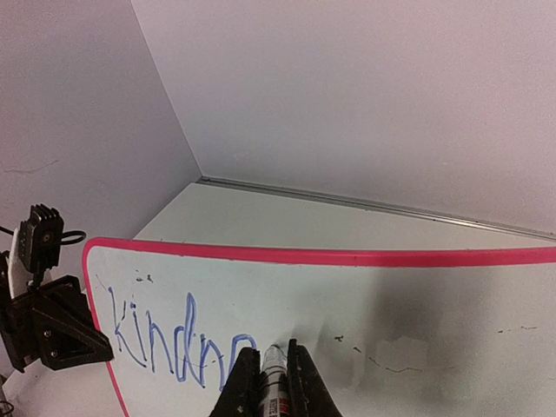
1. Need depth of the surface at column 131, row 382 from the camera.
Maybe 19.3 cm.
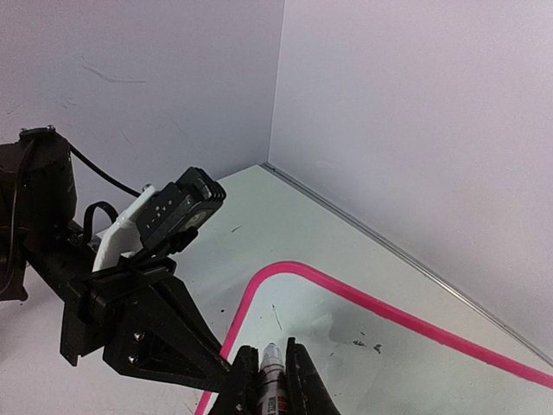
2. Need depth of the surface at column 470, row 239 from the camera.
Maybe 45.0 cm.
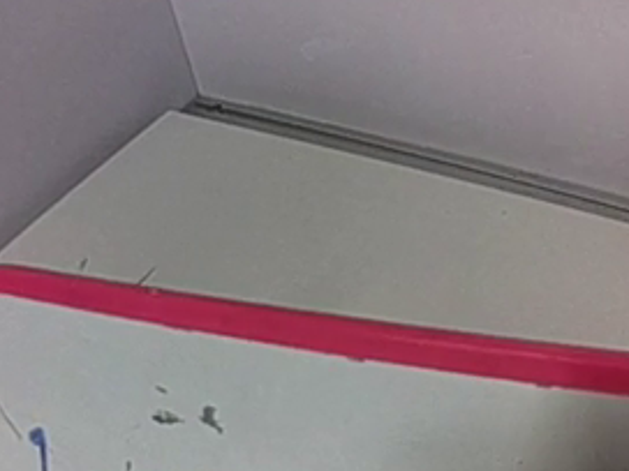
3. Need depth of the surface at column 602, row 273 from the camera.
Maybe 49.4 cm.
